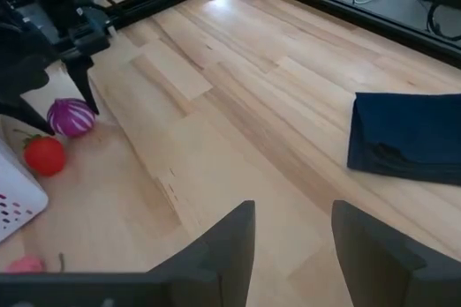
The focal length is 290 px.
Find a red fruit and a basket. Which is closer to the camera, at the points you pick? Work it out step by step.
Red fruit: pixel (44, 153), depth ≈ 33.6 cm
Basket: pixel (18, 197), depth ≈ 28.1 cm
Compare the depths: 28.1 < 33.6
Closer: basket
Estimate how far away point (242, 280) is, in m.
0.08
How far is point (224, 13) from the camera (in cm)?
55.1
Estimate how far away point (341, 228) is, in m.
0.10
